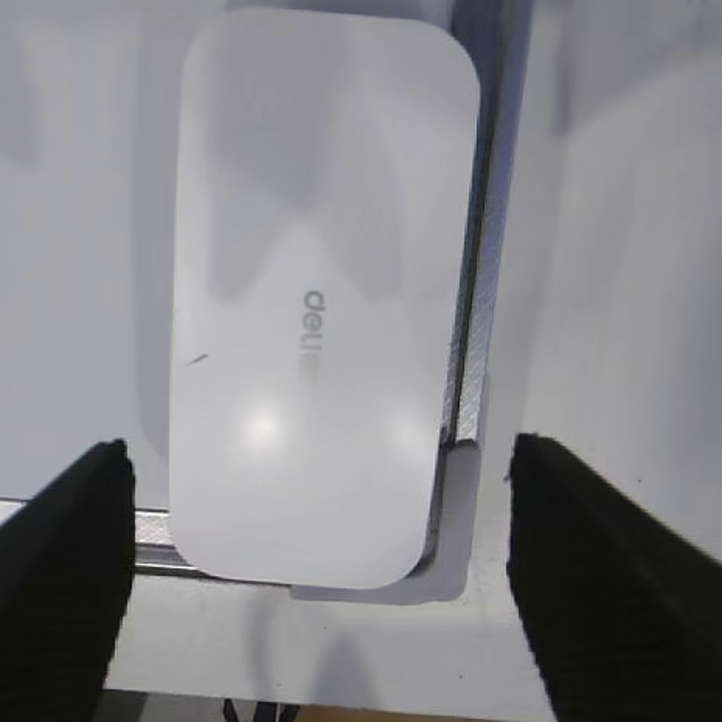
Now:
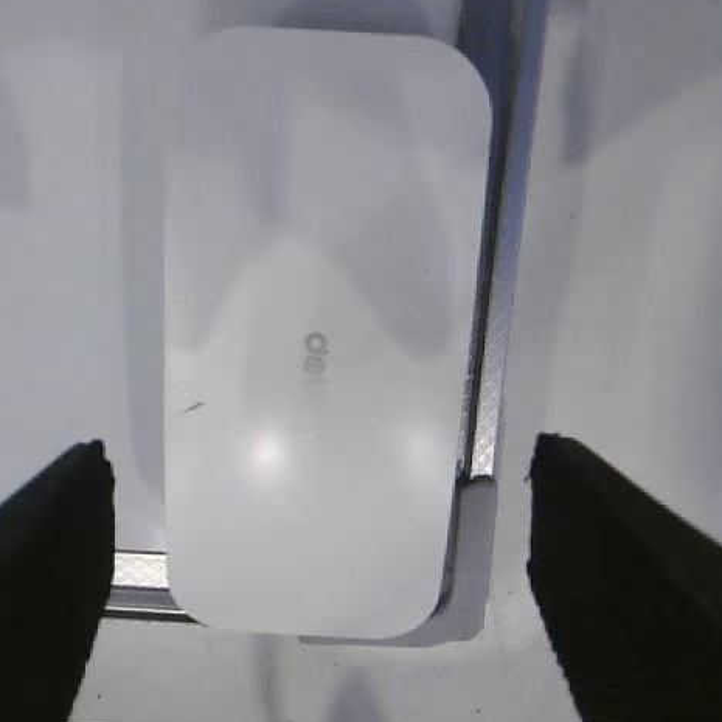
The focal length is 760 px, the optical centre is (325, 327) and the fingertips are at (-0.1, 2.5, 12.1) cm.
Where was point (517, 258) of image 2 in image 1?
[503, 234]
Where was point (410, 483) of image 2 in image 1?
[396, 451]
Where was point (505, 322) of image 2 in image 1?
[490, 294]
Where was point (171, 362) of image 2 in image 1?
[179, 317]
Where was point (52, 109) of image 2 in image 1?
[67, 79]
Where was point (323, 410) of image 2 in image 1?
[318, 377]
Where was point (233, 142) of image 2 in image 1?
[241, 112]
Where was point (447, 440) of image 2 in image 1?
[433, 407]
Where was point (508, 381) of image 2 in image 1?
[492, 354]
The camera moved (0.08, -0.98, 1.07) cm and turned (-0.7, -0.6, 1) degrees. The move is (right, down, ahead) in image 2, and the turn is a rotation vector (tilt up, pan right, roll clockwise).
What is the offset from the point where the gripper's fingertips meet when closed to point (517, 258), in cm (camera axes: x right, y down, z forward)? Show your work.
Match in image 1: (503, 234)
Lens distortion: small
Corrected for the turn = (503, 234) rotated by (0.7, 0.6, -1) degrees = (510, 221)
Disparity in y = 221 − 258 = -37 px
Pixels from centre = 221 − 327 = -106 px
Depth = (focal length × move down − pixels from centre × move ahead) ÷ disparity = (760 × (-0.98) − (-106) × 1.07) ÷ (-37) = (-744.8 − (-113.42)) ÷ (-37) = -631.38 ÷ (-37) = 17.1 cm
Right of the camera = (x − centre x) × depth ÷ focal length = (517 − 325) × 17.1 ÷ 760 = 4.3 cm
Down from the camera = (y − centre y) × depth ÷ focal length = (258 − 327) × 17.1 ÷ 760 = -1.6 cm
Offset = (right, down, depth) − fingertips = (4.3, -1.6, 17.1) − (-0.1, 2.5, 12.1) = (4.4, -4.1, 5.0) cm
Between the fingers? no
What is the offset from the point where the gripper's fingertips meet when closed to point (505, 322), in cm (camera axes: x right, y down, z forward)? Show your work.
Match in image 1: (490, 294)
Lens distortion: small
Corrected for the turn = (490, 294) rotated by (0.7, 0.6, -1) degrees = (498, 282)
Disparity in y = 282 − 322 = -40 px
Pixels from centre = 282 − 327 = -45 px
Depth = (focal length × move down − pixels from centre × move ahead) ÷ disparity = (760 × (-0.98) − (-45) × 1.07) ÷ (-40) = (-744.8 − (-48.15)) ÷ (-40) = -696.65 ÷ (-40) = 17.4 cm
Right of the camera = (x − centre x) × depth ÷ focal length = (505 − 325) × 17.4 ÷ 760 = 4.1 cm
Down from the camera = (y − centre y) × depth ÷ focal length = (322 − 327) × 17.4 ÷ 760 = -0.1 cm
Offset = (right, down, depth) − fingertips = (4.1, -0.1, 17.4) − (-0.1, 2.5, 12.1) = (4.2, -2.6, 5.3) cm
Between the fingers? no
